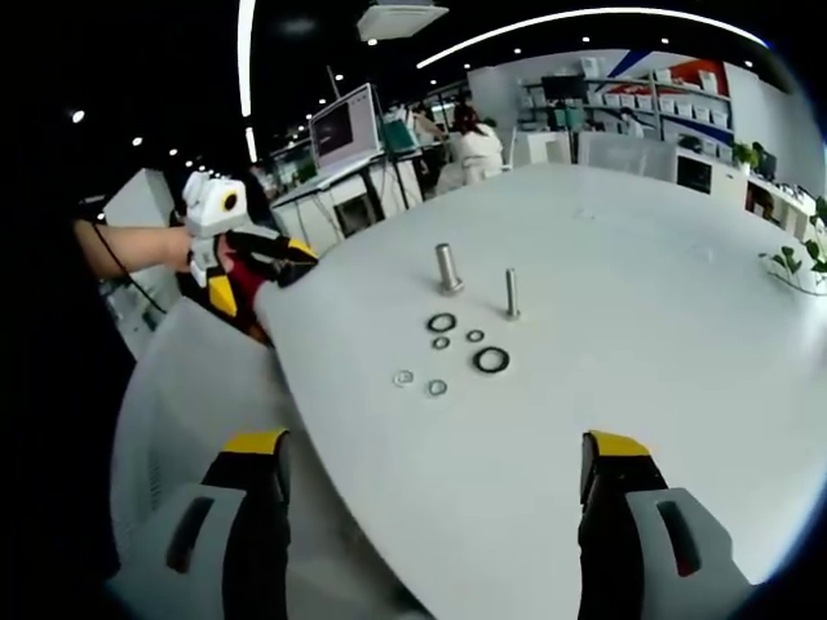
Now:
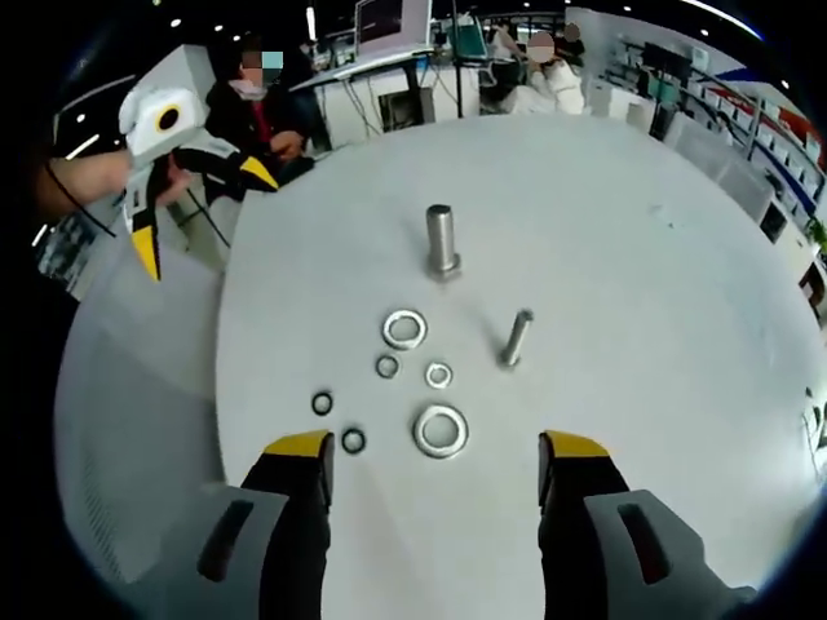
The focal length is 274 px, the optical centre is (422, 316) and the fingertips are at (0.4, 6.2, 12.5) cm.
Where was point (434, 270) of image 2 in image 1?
[446, 289]
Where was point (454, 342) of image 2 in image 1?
[477, 319]
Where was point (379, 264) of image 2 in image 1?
[405, 295]
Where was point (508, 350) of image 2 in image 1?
[510, 306]
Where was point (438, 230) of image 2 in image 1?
[444, 260]
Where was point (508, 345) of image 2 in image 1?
[509, 303]
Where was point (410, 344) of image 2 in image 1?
[450, 328]
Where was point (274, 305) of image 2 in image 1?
[336, 342]
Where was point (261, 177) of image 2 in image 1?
[306, 251]
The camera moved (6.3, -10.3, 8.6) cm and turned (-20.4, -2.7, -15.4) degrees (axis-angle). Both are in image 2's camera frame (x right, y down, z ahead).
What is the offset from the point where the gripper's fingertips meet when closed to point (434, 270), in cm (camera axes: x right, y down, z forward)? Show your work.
In image 1: (446, 289)
Lens distortion: small
Without the rotation = (446, 289) rotated by (20.4, 2.7, 15.4) degrees = (483, 193)
Parallax in y = 193 - 270 = -77 px
Pixels from centre = 193 - 316 = -123 px
Depth = (focal length * move down - pixels from centre * move ahead) / parallax = (274 * (-10.3) - (-123) * 8.6) / (-77) = (-2822.2 - (-1057.8)) / (-77) = -1764.4 / (-77) = 22.9 cm
Right of the camera = (x - centre x) * depth / focal length = (434 - 422) * 22.9 / 274 = 1.0 cm
Down from the camera = (y - centre y) * depth / focal length = (270 - 316) * 22.9 / 274 = -3.8 cm
From the fingertips = (right, down, depth) - fingertips = (1.0, -3.8, 22.9) - (0.4, 6.2, 12.5) = (0.6, -10.0, 10.4) cm
Between the fingers? no
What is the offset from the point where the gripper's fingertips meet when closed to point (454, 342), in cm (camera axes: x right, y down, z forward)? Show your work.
In image 1: (477, 319)
Lens distortion: small
Without the rotation = (477, 319) rotated by (20.4, 2.7, 15.4) degrees = (504, 236)
Parallax in y = 236 - 342 = -106 px
Pixels from centre = 236 - 316 = -80 px
Depth = (focal length * move down - pixels from centre * move ahead) / parallax = (274 * (-10.3) - (-80) * 8.6) / (-106) = (-2822.2 - (-688)) / (-106) = -2134.2 / (-106) = 20.1 cm
Right of the camera = (x - centre x) * depth / focal length = (454 - 422) * 20.1 / 274 = 2.3 cm
Down from the camera = (y - centre y) * depth / focal length = (342 - 316) * 20.1 / 274 = 1.9 cm
From the fingertips = (right, down, depth) - fingertips = (2.3, 1.9, 20.1) - (0.4, 6.2, 12.5) = (1.9, -4.3, 7.6) cm
Between the fingers? no
